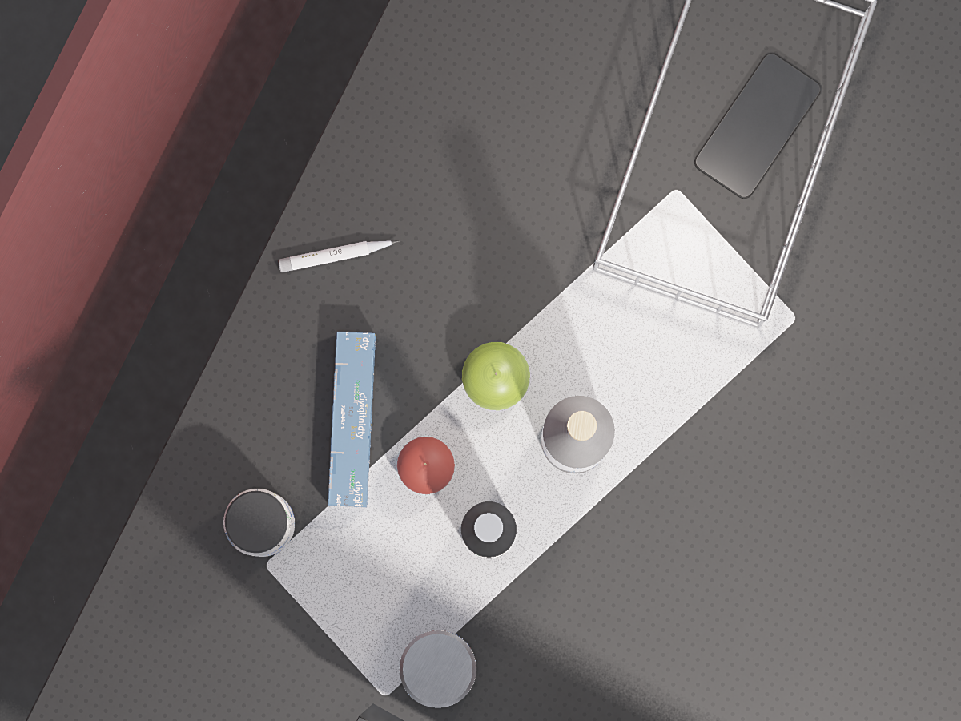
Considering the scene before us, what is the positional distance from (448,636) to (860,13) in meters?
0.84

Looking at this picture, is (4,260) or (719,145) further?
(719,145)

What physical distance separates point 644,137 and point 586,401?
1.236ft

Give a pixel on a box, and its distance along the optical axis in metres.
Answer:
(351, 419), 3.595 metres

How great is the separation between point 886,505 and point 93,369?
3.530 ft

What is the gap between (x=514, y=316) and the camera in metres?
3.64

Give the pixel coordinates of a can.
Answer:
(437, 669)

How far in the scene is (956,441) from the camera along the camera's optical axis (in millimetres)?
3628

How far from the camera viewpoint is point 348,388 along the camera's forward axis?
3597 mm

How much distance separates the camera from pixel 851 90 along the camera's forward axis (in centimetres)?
365.7

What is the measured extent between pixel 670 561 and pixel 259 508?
467 millimetres

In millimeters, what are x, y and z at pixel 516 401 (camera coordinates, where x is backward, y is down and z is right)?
(-3588, 46, 39)

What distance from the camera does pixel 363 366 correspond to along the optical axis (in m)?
3.60

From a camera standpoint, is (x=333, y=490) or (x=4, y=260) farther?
(x=333, y=490)

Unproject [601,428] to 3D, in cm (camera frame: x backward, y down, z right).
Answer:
(-340.9, 7.2, 12.8)

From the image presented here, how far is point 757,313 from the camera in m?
3.54

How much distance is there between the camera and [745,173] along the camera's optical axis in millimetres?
3642

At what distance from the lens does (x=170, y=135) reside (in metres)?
3.83

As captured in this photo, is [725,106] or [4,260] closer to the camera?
[4,260]
